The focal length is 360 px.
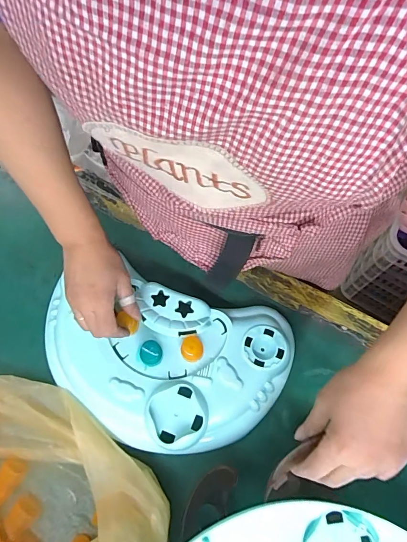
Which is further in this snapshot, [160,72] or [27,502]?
[27,502]

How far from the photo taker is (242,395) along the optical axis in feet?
1.406

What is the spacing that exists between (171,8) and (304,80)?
2.36 inches

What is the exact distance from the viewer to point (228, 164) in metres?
0.216

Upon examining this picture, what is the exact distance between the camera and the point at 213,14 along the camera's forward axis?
138 millimetres

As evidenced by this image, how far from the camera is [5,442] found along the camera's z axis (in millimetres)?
426

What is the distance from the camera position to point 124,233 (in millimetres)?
559

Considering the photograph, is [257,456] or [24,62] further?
[257,456]

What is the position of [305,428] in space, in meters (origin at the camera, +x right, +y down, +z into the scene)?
(0.096, 0.148, 0.335)

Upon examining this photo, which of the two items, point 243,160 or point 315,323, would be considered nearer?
point 243,160

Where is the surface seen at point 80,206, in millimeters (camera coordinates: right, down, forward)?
(-131, -69, 381)

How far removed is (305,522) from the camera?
1.165 ft

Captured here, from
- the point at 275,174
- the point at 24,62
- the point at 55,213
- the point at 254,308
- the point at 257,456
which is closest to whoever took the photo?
the point at 275,174

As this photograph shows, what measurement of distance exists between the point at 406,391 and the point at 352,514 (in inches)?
6.03

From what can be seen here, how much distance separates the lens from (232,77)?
0.527 feet

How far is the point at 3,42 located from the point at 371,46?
0.301 meters

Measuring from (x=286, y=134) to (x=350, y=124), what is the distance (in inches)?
1.12

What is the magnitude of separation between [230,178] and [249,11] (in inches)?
4.16

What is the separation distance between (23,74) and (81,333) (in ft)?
0.939

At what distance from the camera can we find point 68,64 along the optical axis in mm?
183

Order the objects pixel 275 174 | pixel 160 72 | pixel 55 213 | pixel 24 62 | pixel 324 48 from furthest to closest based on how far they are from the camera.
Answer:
pixel 55 213, pixel 24 62, pixel 275 174, pixel 160 72, pixel 324 48

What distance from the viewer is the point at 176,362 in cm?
44.9

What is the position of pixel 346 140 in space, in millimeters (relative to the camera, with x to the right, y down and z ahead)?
(68, -62, 170)
